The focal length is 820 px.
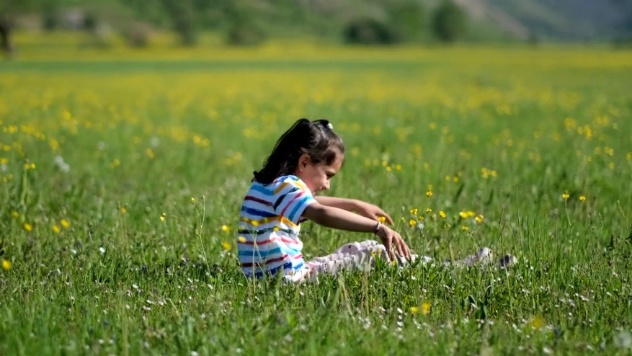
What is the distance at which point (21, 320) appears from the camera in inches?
160

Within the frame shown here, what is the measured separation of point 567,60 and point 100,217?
55.3m

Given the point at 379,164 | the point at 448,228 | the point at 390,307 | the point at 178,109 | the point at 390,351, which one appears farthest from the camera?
the point at 178,109

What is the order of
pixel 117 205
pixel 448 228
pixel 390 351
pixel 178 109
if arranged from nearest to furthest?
pixel 390 351, pixel 448 228, pixel 117 205, pixel 178 109

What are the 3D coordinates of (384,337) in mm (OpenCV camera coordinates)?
(344, 806, 4176)

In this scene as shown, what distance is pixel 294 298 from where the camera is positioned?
4.68 meters

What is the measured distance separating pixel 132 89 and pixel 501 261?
2097 centimetres

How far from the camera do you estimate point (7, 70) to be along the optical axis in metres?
37.0

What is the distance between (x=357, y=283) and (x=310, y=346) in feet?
4.07

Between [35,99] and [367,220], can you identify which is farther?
[35,99]

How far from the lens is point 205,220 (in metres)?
7.23

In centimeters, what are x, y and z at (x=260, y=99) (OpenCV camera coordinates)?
(-145, -204, 2135)

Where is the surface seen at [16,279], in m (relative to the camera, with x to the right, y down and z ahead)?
(-1.87, 0.64, 5.02)

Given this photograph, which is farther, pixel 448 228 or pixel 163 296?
pixel 448 228

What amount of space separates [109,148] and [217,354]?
8.24 m

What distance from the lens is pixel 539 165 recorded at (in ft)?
32.5

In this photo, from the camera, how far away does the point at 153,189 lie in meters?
8.69

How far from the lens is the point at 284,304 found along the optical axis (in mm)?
4641

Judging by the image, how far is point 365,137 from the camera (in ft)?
43.7

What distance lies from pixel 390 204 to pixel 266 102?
43.3ft

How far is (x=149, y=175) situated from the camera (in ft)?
31.3

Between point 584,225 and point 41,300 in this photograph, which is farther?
point 584,225

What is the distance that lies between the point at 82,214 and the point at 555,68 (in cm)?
4061
